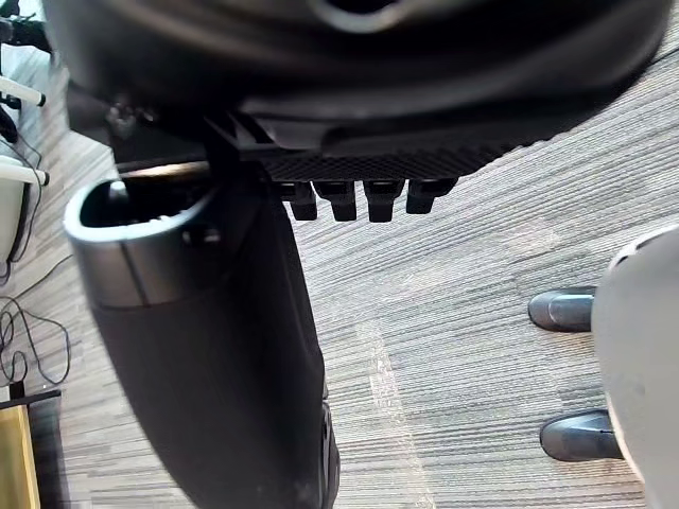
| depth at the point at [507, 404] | 51.3 cm |
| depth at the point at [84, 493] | 104.5 cm |
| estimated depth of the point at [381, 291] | 61.6 cm |
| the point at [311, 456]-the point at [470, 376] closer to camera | the point at [311, 456] |
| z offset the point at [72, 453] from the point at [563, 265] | 59.3 cm |
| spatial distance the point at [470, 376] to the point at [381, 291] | 21.2 cm |
